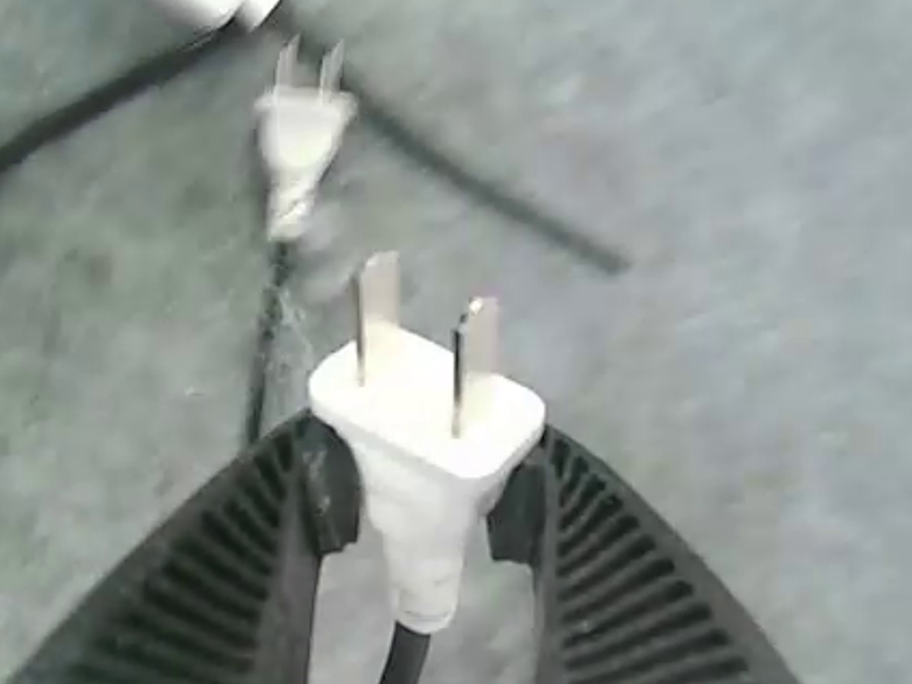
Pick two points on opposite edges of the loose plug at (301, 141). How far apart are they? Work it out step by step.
Real span ≈ 2.4 cm
Edges: (258, 122), (335, 156)
Apparent span = √((335 - 258)² + (156 - 122)²) = 84 px
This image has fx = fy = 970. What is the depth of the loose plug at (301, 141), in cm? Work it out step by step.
Distance = focal length × real span / apparent span = 970 × 2.4 / 84 = 27.7 cm
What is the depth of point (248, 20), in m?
0.272
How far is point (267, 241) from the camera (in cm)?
27.8
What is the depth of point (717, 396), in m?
0.343
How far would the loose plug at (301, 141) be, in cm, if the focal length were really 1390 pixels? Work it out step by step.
Distance = focal length × real span / apparent span = 1390 × 2.4 / 84 = 39.7 cm
